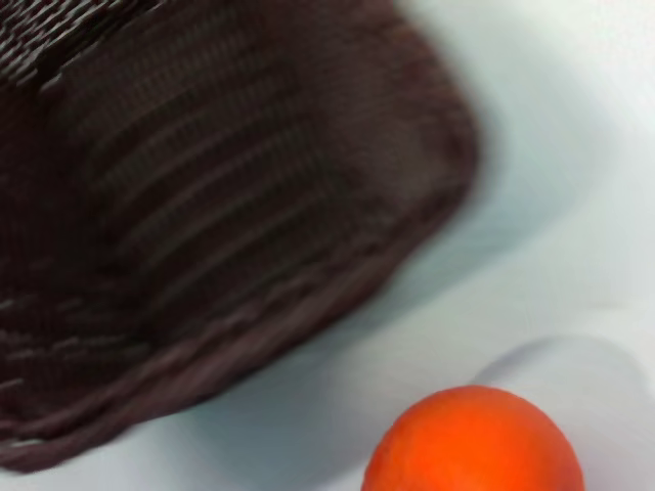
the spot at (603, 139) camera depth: 0.297 m
